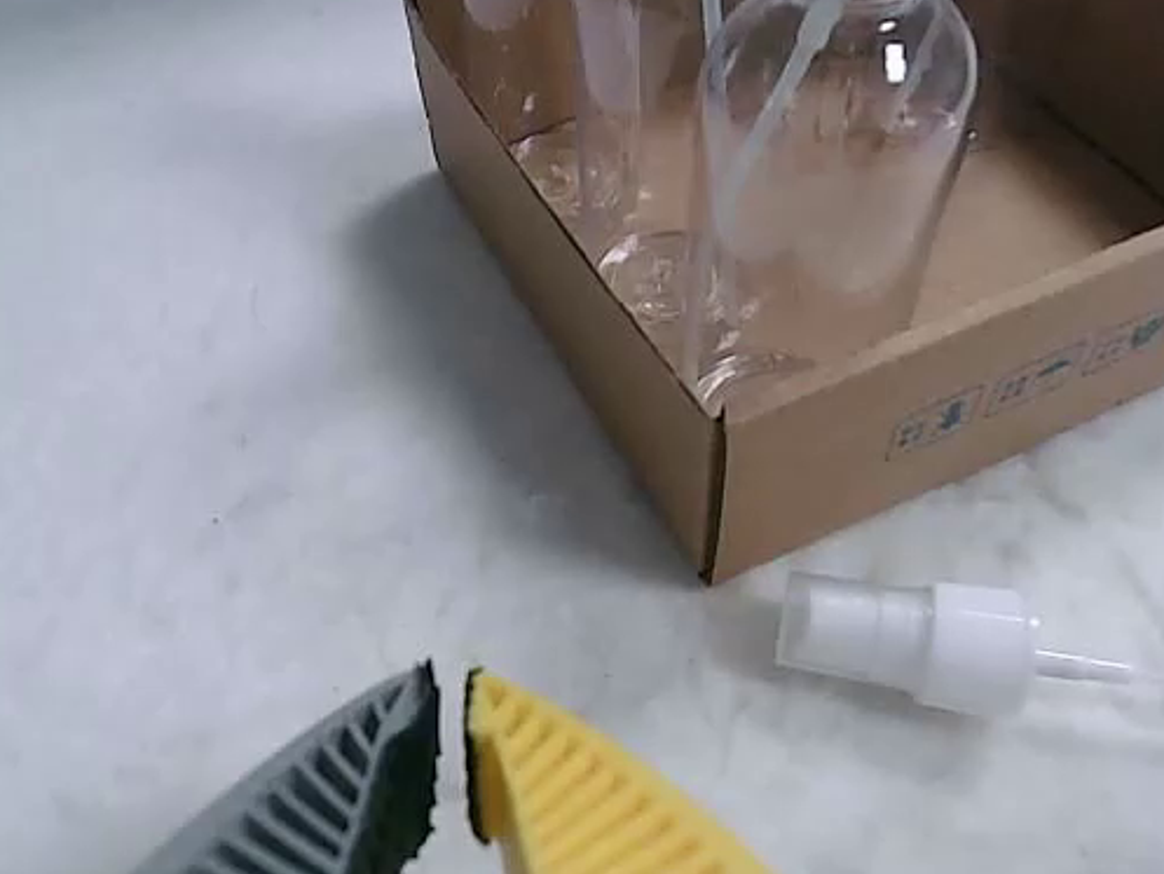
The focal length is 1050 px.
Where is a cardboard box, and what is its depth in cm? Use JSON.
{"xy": [863, 432], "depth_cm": 18.6}
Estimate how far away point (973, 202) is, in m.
0.26
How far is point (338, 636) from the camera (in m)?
0.21
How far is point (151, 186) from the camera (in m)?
0.30
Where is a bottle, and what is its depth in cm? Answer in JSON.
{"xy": [841, 78], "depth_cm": 15.1}
